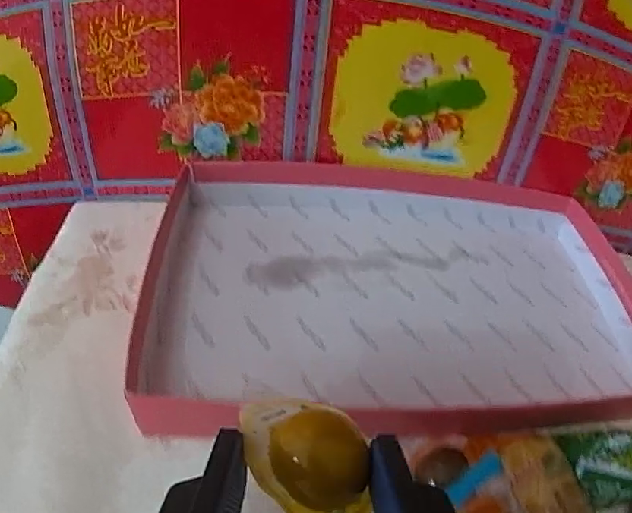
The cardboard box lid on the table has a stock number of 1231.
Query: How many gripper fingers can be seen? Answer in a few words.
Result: Two fingers
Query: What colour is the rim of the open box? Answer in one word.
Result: Pink
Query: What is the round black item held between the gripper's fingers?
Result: It's yellow, not black.
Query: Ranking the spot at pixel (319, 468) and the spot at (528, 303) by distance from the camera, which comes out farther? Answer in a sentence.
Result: Between the spot at pixel (319, 468) and the spot at (528, 303), the object deeper in the scene is the spot at (528, 303).
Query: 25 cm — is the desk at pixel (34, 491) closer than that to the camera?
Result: Yes.
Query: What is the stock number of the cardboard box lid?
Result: The stock number of the cardboard box lid is 1231.
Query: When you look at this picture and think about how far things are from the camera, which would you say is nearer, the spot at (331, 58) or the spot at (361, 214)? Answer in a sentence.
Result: In the depth comparison of the spot at (331, 58) and the spot at (361, 214), the closer one is the spot at (331, 58).
